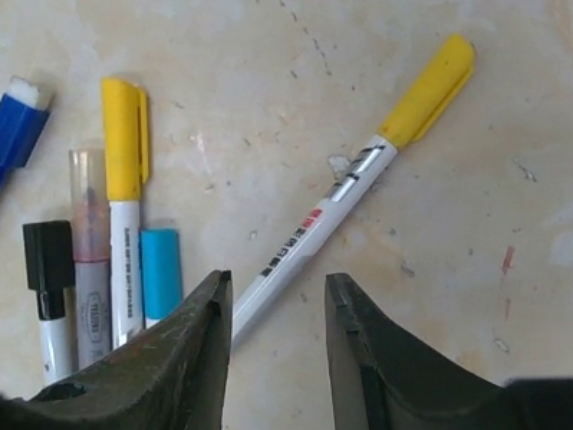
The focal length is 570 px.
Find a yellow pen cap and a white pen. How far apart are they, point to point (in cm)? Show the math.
Yellow pen cap: pixel (448, 71), depth ≈ 18.6 cm
White pen: pixel (22, 114), depth ≈ 19.0 cm
Gap in the image plane ≈ 14.4 cm
Depth gap = 19.0 - 18.6 = 0.4 cm
Total distance = √(gap in the image plane² + depth gap²) = √(14.4² + 0.4²) = 14.4 cm
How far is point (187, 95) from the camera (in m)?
0.20
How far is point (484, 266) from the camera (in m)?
0.20
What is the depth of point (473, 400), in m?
0.07
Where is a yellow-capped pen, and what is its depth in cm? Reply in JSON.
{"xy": [124, 99], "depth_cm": 19.0}
